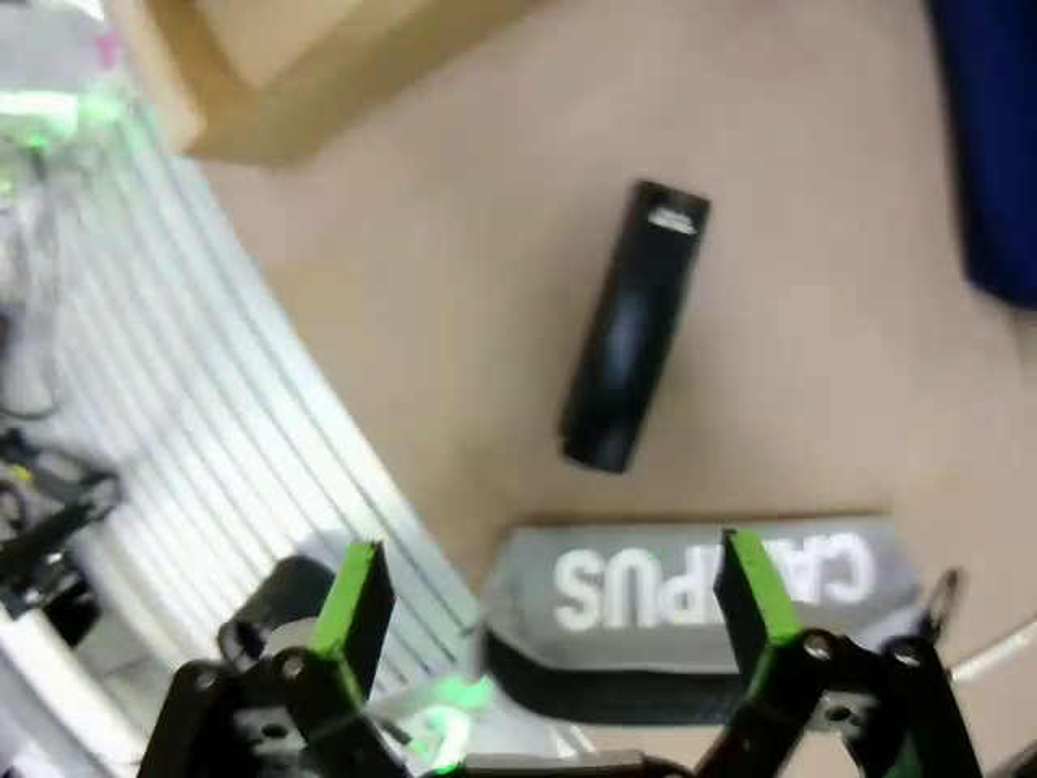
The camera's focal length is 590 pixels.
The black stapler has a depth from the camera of 210 mm.
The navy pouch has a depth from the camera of 182 mm.
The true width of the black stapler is 30 mm.
